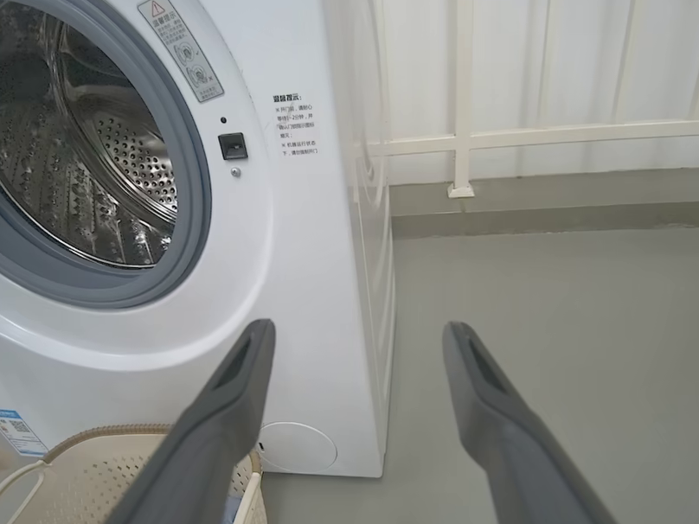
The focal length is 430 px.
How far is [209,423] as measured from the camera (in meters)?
0.07

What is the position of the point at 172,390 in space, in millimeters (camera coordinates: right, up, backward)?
(-208, -152, -495)

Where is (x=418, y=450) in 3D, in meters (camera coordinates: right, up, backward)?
(0.094, -0.259, -0.580)

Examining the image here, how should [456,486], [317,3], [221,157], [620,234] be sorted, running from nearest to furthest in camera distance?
[317,3], [221,157], [456,486], [620,234]

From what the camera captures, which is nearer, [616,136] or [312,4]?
[312,4]

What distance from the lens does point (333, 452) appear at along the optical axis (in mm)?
512

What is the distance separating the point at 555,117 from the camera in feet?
3.50

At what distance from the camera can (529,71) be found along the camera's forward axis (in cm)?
101.9

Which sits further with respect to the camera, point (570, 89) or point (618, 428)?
point (570, 89)

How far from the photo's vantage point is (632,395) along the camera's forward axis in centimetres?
61.4

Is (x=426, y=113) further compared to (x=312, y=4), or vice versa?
(x=426, y=113)

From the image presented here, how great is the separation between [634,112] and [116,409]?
1247 millimetres

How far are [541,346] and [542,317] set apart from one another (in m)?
0.08

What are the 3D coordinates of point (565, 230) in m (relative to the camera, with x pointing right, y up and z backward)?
(0.538, 0.078, -1.057)

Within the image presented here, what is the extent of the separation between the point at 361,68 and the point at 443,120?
0.73 m

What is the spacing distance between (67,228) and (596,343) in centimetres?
82.1

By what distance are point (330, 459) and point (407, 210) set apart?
683 mm

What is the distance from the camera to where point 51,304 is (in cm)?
47.8

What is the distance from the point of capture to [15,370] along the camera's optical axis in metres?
0.52

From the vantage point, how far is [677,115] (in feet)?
3.34

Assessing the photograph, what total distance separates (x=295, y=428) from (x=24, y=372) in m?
0.35

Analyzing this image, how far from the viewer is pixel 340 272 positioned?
1.239 feet

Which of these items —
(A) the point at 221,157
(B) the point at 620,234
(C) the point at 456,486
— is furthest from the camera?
(B) the point at 620,234
